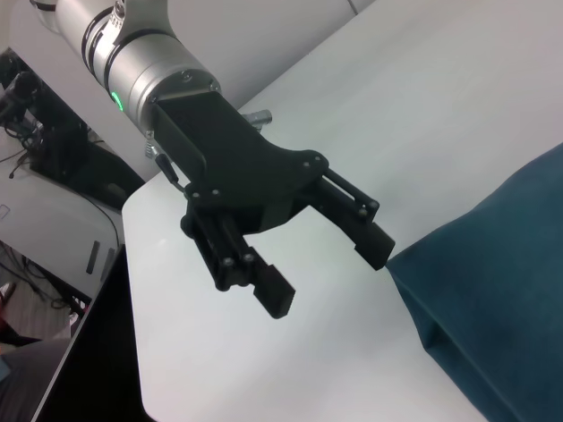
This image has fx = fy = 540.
Q1. Tell which is farther away: the surface at 38,243 or the surface at 408,41. Format: JSON
A1. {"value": "surface at 38,243"}

Q2. Depth to the surface at 247,33, please. Report lengths in centimetres. A rough figure will do. Format: JSON
A2. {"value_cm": 75}

Q3. Pick the nearer of the surface at 22,270 and the surface at 456,294. Format: JSON
A3. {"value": "surface at 456,294"}

Q4. Report the depth value at the surface at 23,122. Report lengths in centimetres. A rough figure will do. Format: JSON
A4. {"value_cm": 151}

Q5. Guess how far the surface at 378,114 is from the lens. Report lengths in centimetres. A rough figure will do. Format: JSON
A5. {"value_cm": 57}

